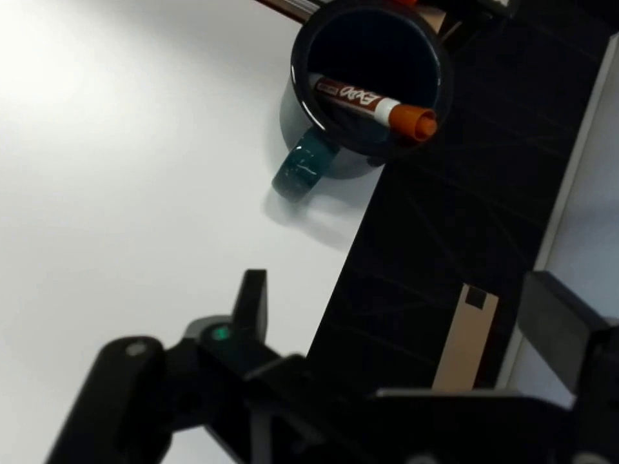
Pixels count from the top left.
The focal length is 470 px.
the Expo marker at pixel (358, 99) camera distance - 12.1 inches
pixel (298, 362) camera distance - 3.8 inches
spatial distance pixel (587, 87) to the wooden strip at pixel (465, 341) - 31.5 inches
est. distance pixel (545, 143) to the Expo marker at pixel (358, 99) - 46.2 inches
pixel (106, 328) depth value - 13.0 inches
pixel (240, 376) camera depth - 3.8 inches
